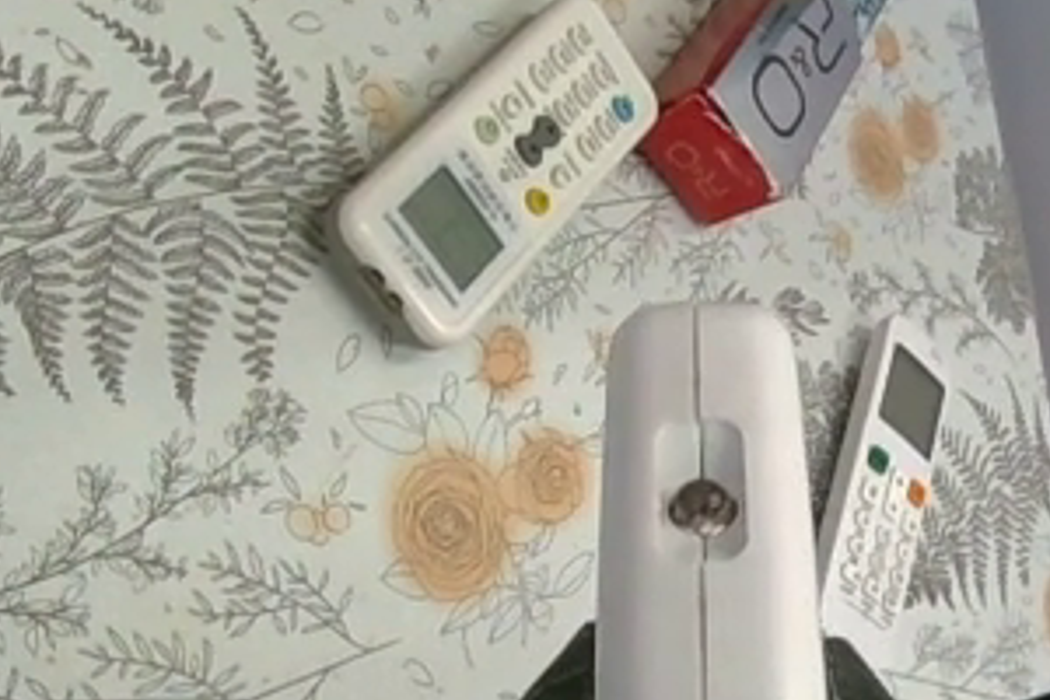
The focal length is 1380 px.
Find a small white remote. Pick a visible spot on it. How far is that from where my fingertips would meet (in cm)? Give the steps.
Where the fingertips would meet: pixel (723, 665), depth ≈ 14.9 cm
Small white remote: pixel (470, 197), depth ≈ 38.6 cm
Ahead = object depth - fingertip depth = 38.6 - 14.9 = 23.7 cm
Right of the fingertips ≈ -7.3 cm
Down from the fingertips ≈ -10.3 cm
Straight-line distance = √(ahead² + right² + down²) = √(23.7² + (-7.3)² + (-10.3)²) = 26.9 cm
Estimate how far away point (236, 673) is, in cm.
34.2
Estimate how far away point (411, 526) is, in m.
0.39
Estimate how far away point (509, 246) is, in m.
0.39
